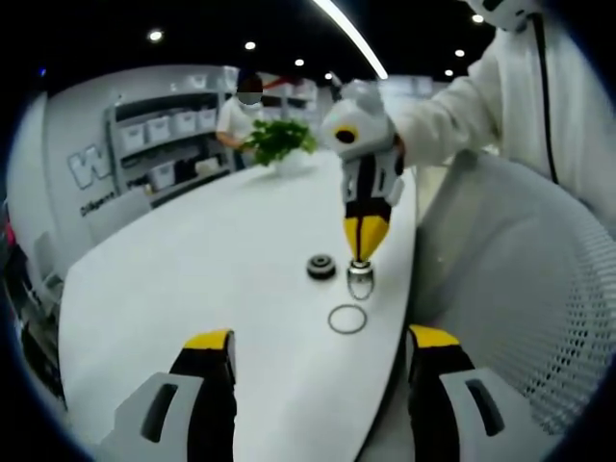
Estimate the camera's range to pixel (x=219, y=328). 22.0 cm.
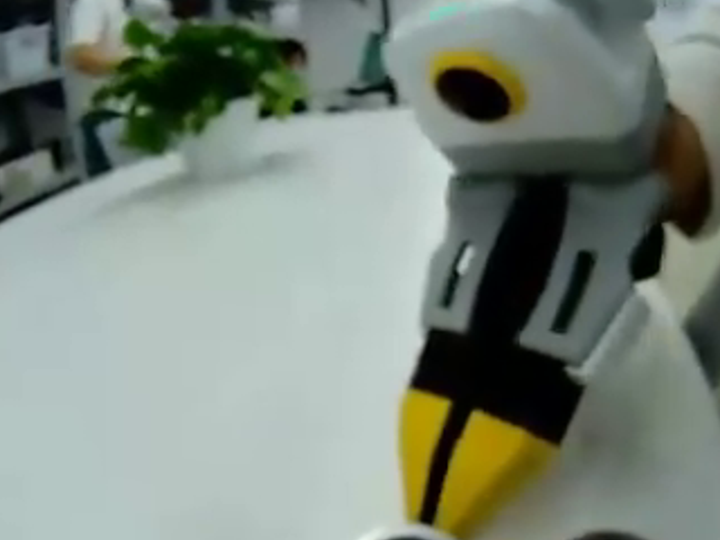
Estimate the camera's range to pixel (x=169, y=514). 15.8 cm.
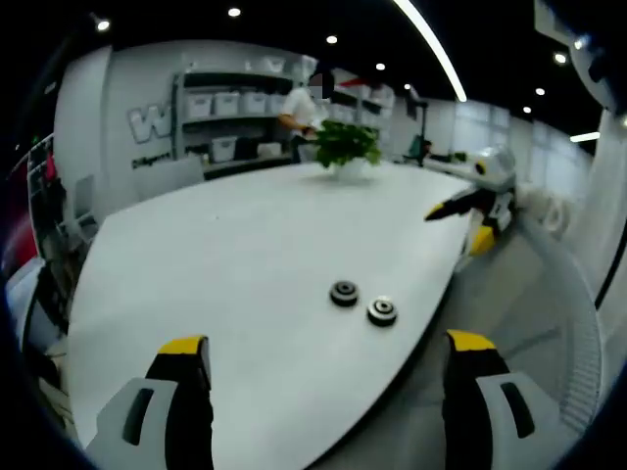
Estimate the camera's range to pixel (x=306, y=78). 216.3 cm.
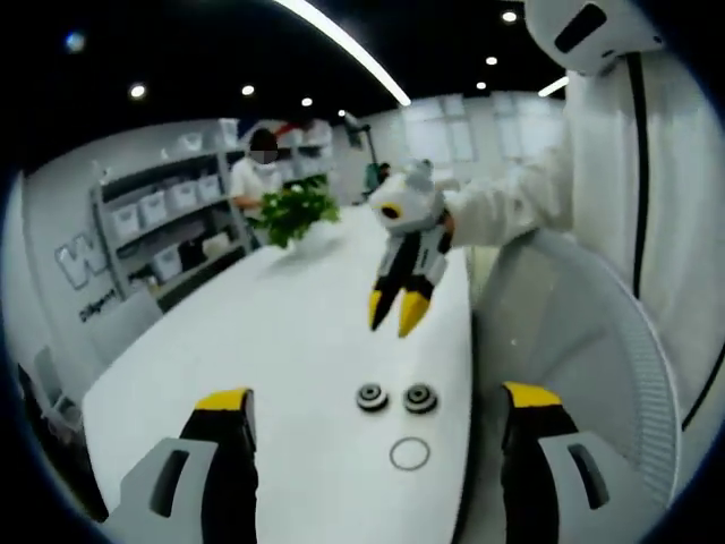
Estimate the camera's range to pixel (x=291, y=319). 54.5 cm.
